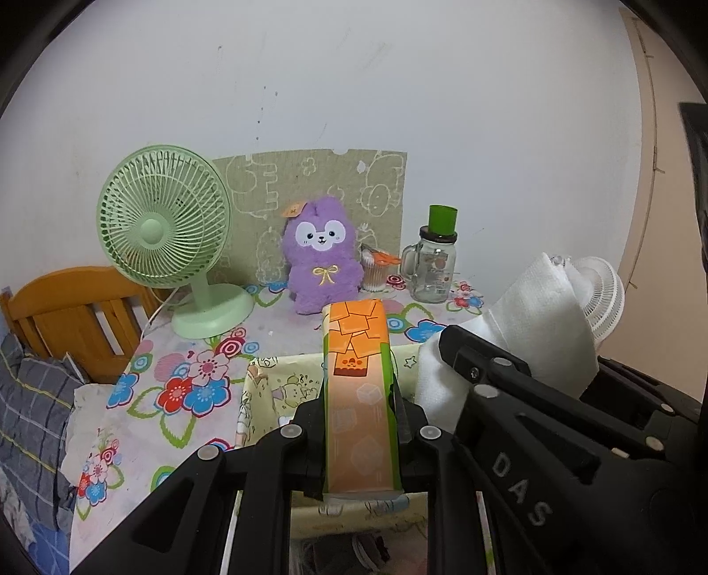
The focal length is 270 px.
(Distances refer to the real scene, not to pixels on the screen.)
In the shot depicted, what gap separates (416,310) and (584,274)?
560mm

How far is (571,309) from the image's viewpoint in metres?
0.081

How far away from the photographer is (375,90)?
1.342ft

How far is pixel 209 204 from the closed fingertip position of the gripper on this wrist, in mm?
305

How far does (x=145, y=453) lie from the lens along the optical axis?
0.222 metres

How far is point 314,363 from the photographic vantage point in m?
0.254

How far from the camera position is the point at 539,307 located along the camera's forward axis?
0.094 meters

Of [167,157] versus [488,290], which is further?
[488,290]

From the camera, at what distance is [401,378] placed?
0.280m

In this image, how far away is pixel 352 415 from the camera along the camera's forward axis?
77 mm

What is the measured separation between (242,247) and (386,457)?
560mm

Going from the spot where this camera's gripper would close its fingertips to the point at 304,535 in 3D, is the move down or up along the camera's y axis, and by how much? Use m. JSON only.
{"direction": "down", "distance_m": 0.141}

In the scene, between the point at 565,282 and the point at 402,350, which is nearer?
the point at 565,282

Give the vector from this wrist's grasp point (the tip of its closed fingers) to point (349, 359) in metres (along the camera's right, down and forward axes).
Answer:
(-0.002, -0.018, -0.042)

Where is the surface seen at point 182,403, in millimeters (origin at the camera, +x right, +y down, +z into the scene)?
(-236, 128, 299)

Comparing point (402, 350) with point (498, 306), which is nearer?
point (498, 306)

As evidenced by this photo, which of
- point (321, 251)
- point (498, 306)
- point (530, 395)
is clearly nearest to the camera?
point (530, 395)

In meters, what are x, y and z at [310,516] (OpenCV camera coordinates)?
(-0.028, 0.126, 0.129)

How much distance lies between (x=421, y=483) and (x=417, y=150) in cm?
58.6

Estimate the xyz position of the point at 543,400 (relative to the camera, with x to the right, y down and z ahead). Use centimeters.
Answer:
(5.3, 2.6, 6.1)

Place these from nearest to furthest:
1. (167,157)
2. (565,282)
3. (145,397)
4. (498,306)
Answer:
(565,282), (498,306), (167,157), (145,397)

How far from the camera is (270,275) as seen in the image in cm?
58.6

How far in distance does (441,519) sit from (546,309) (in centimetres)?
8.8

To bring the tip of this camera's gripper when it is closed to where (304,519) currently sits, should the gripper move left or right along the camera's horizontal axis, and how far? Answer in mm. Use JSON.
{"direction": "left", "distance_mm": 32}

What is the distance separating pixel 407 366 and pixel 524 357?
18.3 centimetres

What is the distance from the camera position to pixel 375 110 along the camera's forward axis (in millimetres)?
435

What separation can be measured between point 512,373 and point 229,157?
0.563m
